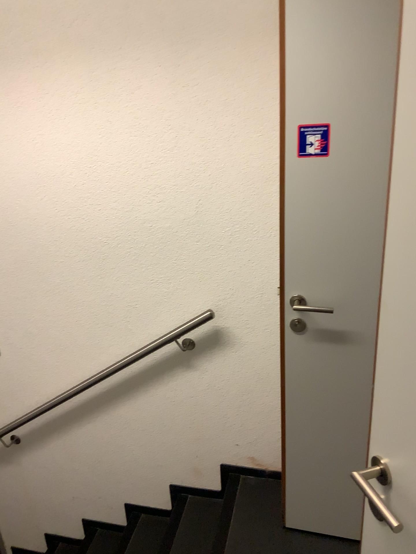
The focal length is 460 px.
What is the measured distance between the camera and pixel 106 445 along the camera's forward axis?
2312 millimetres

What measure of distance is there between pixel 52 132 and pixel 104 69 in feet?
1.07

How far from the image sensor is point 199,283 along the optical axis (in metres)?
1.88

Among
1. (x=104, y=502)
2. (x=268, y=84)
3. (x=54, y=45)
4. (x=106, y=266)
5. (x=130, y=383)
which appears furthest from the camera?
(x=104, y=502)

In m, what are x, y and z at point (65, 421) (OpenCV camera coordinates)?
(-0.71, 0.76, 2.32)

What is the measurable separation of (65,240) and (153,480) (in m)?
1.29

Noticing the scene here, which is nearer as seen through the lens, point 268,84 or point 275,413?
point 268,84

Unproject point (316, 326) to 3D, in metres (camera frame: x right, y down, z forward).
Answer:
(0.36, 0.18, 1.52)

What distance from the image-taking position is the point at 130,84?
1.66m

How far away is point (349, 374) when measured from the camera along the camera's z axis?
1561mm

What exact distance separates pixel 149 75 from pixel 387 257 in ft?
4.06

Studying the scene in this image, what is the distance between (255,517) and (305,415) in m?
0.61

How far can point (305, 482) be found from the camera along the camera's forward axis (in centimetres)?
177

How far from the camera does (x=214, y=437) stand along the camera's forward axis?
7.00 feet

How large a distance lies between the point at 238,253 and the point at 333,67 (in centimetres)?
76

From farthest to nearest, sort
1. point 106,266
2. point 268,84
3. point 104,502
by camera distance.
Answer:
point 104,502 > point 106,266 > point 268,84

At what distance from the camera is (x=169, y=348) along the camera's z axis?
2.01 metres

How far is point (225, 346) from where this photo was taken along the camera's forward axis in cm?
196

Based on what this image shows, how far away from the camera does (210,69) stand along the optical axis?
158 centimetres

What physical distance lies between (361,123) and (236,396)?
1.25m

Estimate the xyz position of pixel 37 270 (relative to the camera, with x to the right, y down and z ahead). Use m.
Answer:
(-0.75, 0.00, 2.04)

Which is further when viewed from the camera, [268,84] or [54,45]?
[54,45]

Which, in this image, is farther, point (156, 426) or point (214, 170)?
point (156, 426)
